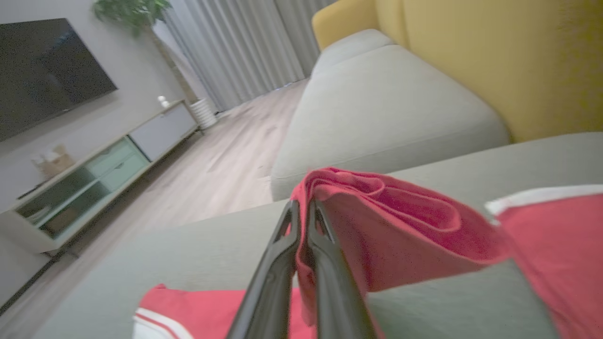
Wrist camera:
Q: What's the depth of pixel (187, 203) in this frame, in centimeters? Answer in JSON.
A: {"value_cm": 155}
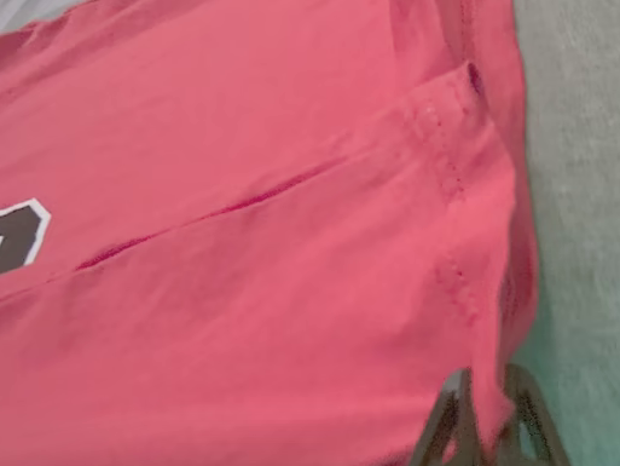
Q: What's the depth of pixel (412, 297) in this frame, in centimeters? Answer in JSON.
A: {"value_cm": 12}
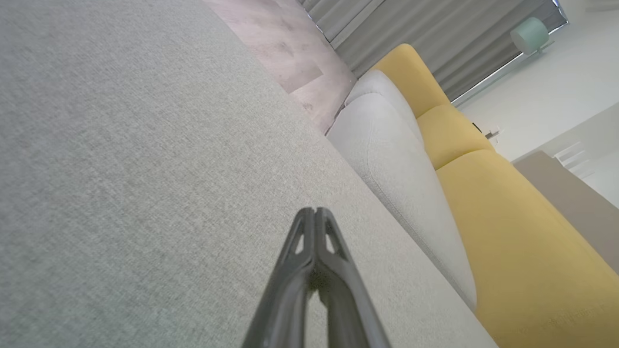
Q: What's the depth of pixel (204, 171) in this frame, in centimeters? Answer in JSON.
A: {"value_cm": 19}
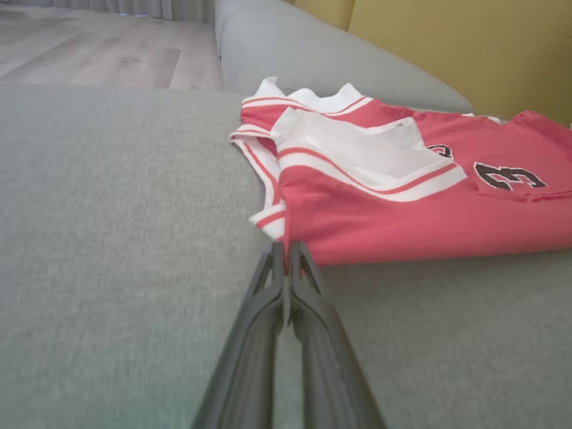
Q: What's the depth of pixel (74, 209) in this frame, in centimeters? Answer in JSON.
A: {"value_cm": 16}
